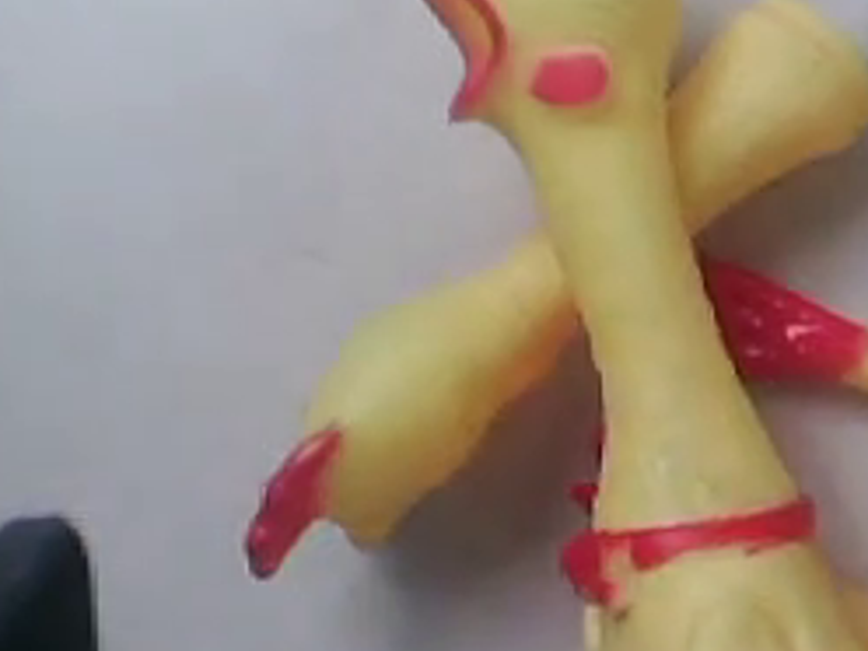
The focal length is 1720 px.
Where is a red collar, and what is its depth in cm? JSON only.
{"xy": [596, 554], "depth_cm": 33.2}
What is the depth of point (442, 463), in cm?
36.1
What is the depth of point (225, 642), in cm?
39.4
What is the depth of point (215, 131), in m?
0.420
